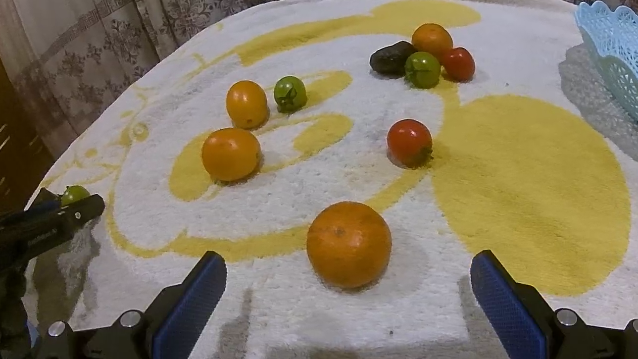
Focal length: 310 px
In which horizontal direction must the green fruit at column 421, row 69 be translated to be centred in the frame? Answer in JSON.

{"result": "left"}

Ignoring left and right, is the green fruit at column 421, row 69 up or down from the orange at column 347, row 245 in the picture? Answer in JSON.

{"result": "up"}

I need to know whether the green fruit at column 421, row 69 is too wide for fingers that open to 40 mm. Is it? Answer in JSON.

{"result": false}

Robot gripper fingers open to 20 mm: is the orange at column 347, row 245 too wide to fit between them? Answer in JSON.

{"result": true}

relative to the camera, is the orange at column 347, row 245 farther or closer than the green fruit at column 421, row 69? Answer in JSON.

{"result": "closer"}

